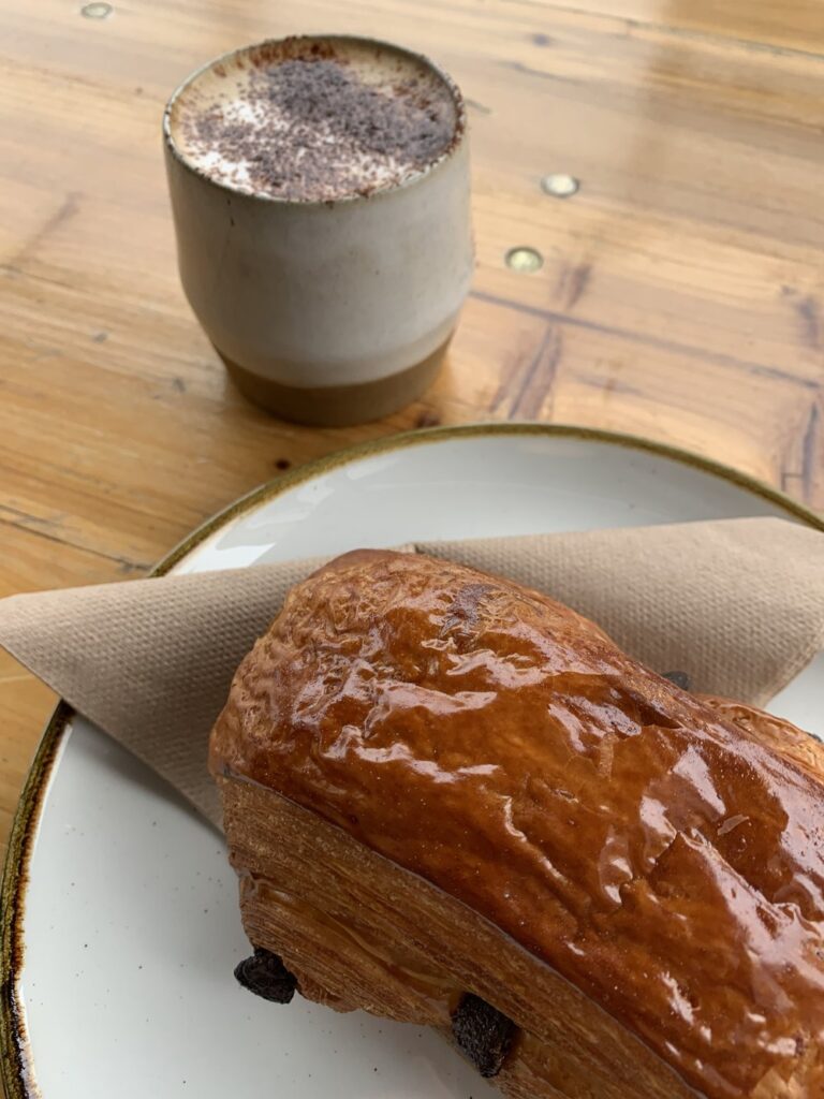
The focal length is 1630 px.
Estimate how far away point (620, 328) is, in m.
0.52
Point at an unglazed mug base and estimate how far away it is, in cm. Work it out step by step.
Position in the image: (338, 397)
Edges: (244, 395), (430, 383)
Size in the image = sqrt((430 - 244)^2 + (395 - 383)^2) = 186 px
Physical size ≈ 5.5 cm
Depth = focal length * physical size / size in the image = 1630 * 5.5 / 186 = 48.2 cm
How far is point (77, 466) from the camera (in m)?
0.48
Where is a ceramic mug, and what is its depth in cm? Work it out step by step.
Position in the image: (324, 270)
Edges: (189, 79), (416, 396)
Size in the image = sqrt((416 - 189)^2 + (396 - 79)^2) = 390 px
Physical size ≈ 10.4 cm
Depth = focal length * physical size / size in the image = 1630 * 10.4 / 390 = 43.5 cm
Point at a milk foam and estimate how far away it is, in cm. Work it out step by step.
Position in the image: (315, 119)
Edges: (171, 126), (460, 112)
Size in the image = sqrt((460 - 171)^2 + (126 - 112)^2) = 289 px
Physical size ≈ 7.8 cm
Depth = focal length * physical size / size in the image = 1630 * 7.8 / 289 = 44.0 cm
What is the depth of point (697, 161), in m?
0.57
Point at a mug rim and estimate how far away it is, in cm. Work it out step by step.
Position in the image: (341, 199)
Edges: (162, 129), (465, 116)
Size in the image = sqrt((465 - 162)^2 + (129 - 116)^2) = 303 px
Physical size ≈ 7.9 cm
Depth = focal length * physical size / size in the image = 1630 * 7.9 / 303 = 42.5 cm
